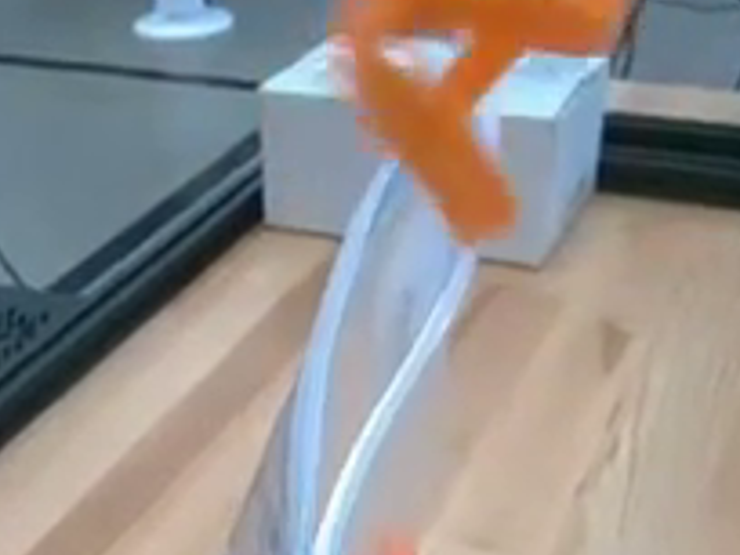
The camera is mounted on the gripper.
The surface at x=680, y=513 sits 44.9 cm from the camera.
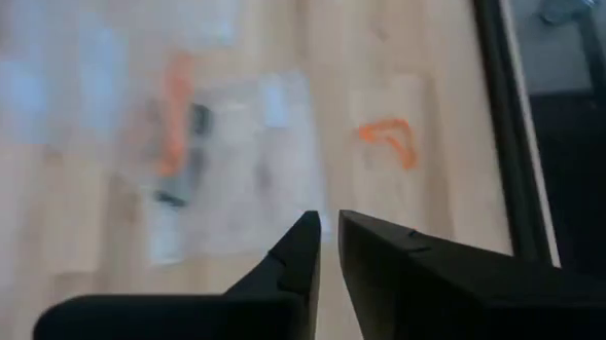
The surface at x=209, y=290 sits 27.3 cm from the camera.
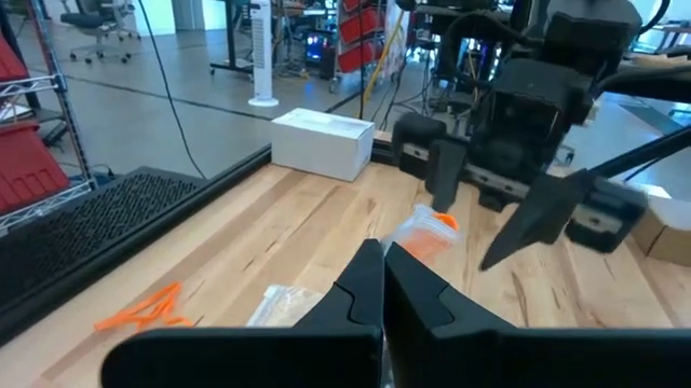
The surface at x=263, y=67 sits 324.7 cm from the camera.
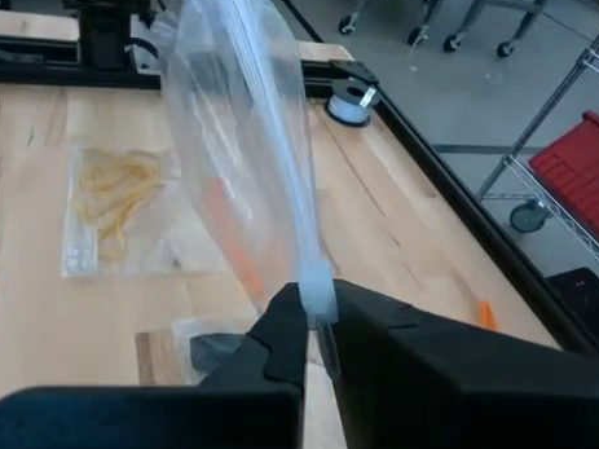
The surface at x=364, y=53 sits 273.3 cm from the camera.
